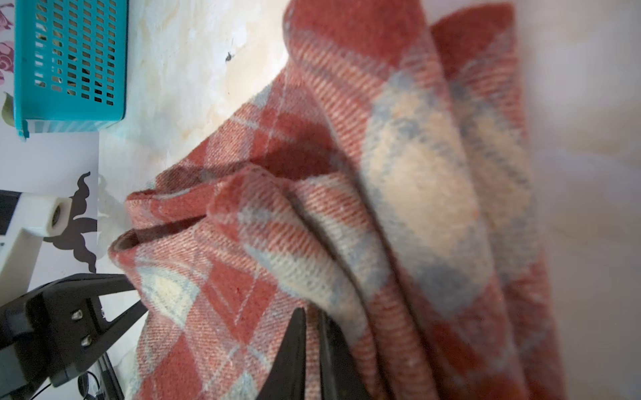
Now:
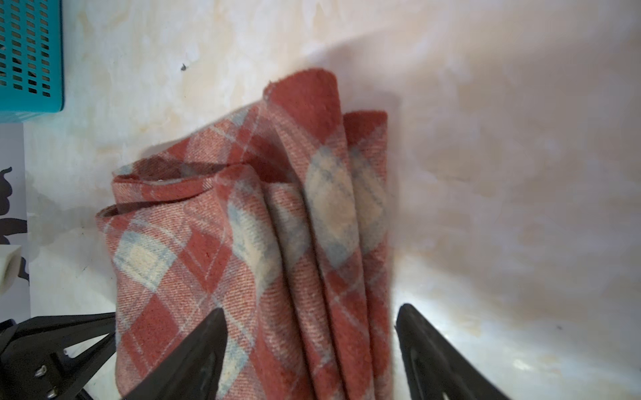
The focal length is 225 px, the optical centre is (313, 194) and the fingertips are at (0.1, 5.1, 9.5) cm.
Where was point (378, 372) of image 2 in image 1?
out of view
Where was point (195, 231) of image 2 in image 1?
[217, 263]
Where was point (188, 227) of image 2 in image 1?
[205, 259]
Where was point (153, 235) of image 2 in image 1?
[168, 267]
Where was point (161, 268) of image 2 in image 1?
[186, 302]
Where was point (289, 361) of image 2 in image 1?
out of view
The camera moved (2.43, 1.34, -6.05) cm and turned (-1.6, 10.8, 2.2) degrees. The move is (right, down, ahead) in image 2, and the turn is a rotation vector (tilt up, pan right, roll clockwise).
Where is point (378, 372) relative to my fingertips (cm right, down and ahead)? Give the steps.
In image 1: out of view, so can't triangulate
Estimated depth ≈ 12.3 cm
Right of the camera ≈ 3.6 cm
Down from the camera ≈ 9.2 cm
From the fingertips = (right, down, depth) − fingertips = (3.6, 9.2, 12.3) − (0.1, 5.1, 9.5) = (3.5, 4.1, 2.8) cm
Would the fingertips close on that exact spot? no
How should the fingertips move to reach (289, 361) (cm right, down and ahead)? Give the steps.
In image 1: out of view, so can't triangulate
Estimated depth ≈ 11.0 cm
Right of the camera ≈ -1.2 cm
Down from the camera ≈ 7.7 cm
From the fingertips = (right, down, depth) − fingertips = (-1.2, 7.7, 11.0) − (0.1, 5.1, 9.5) = (-1.3, 2.6, 1.5) cm
Would the fingertips close on that exact spot? no
